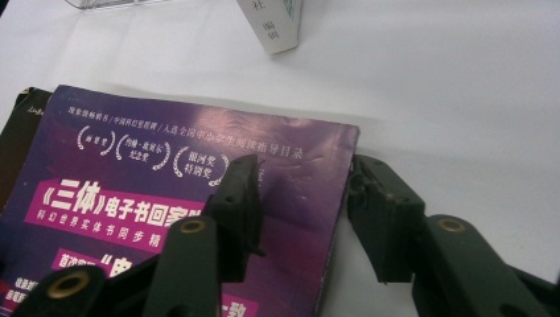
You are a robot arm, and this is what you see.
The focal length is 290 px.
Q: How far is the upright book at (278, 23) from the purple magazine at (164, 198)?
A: about 9.5 cm
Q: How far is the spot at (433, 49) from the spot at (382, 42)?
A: about 2.1 cm
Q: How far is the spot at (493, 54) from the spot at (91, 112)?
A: about 19.7 cm
